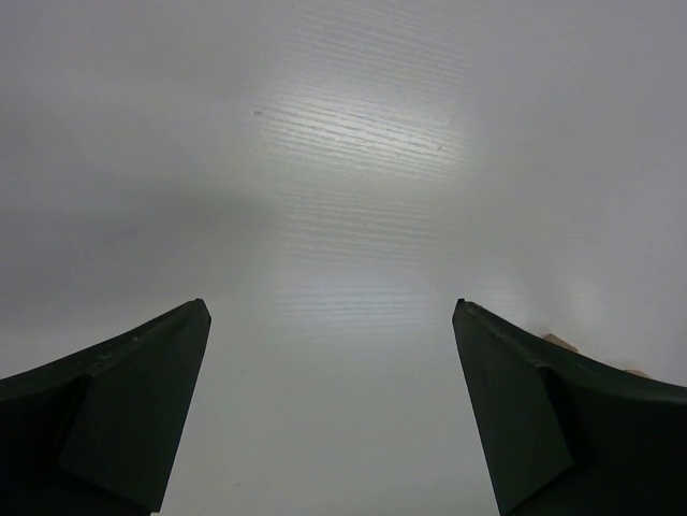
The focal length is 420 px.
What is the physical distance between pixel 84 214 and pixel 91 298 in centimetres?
4.6

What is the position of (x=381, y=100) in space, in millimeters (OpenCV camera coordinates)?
(20, -93, 246)

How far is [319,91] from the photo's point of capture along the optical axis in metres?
0.232

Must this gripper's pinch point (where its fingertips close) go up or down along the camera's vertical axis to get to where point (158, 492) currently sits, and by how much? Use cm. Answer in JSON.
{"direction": "down", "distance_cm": 4.5}

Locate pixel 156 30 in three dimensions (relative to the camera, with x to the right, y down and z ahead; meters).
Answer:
(-0.090, -0.107, 0.195)

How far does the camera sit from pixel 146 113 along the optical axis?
0.672ft

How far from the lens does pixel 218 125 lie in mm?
218

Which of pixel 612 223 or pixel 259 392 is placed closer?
pixel 259 392

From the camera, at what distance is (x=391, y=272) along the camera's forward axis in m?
0.289

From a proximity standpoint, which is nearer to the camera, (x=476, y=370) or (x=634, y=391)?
(x=634, y=391)

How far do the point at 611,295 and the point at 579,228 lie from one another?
9.2 centimetres

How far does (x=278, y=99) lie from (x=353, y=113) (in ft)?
0.145

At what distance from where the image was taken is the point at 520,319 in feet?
1.159

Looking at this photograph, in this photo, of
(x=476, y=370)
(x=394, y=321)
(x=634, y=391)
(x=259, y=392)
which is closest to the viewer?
(x=634, y=391)

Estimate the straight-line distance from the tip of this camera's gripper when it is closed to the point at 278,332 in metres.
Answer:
0.132

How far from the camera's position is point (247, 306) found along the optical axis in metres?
0.258

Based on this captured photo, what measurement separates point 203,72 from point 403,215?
0.144 m

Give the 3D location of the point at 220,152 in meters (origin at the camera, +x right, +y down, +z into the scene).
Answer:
(-0.068, -0.056, 0.223)

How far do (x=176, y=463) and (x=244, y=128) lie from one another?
220mm

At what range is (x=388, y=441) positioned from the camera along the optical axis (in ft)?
1.126

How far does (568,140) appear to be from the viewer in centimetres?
30.8

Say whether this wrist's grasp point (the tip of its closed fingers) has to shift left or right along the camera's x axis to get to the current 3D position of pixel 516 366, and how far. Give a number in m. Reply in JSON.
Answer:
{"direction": "right", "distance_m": 0.046}

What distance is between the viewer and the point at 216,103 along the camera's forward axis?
0.215 metres

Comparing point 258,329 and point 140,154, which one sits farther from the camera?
point 258,329

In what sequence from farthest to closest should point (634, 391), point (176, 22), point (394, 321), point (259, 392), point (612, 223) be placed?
1. point (612, 223)
2. point (394, 321)
3. point (259, 392)
4. point (176, 22)
5. point (634, 391)

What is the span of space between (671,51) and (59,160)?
414 millimetres

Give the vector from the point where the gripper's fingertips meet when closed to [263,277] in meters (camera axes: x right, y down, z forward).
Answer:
(-0.044, -0.007, 0.106)
